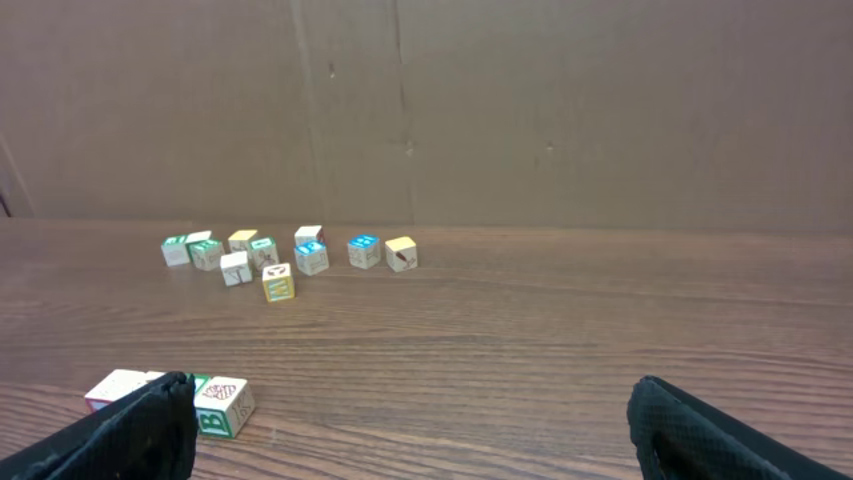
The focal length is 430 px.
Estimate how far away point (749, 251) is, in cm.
51.0
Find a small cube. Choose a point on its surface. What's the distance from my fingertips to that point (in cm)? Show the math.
Where the fingertips would meet: pixel (421, 397), depth: about 9.5 cm
Small cube: pixel (223, 399), depth: about 31.5 cm
Forward = object depth - fingertip depth = 31.5 - 9.5 = 22.0 cm
Right of the fingertips: about -14.6 cm
Down from the fingertips: about 8.3 cm
Distance = sqrt(forward^2 + right^2 + down^2) = sqrt(22.0^2 + (-14.6)^2 + 8.3^2) = 27.7 cm
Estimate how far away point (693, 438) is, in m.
0.07
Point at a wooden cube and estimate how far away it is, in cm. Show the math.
Location: (363, 247)
Edges: (364, 235), (364, 268)
Size in the image = 268 - 235 = 33 px
Real size: about 4.2 cm
Depth = focal length * real size / size in the image = 430 * 4.2 / 33 = 54.7 cm
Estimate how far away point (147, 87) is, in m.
0.68
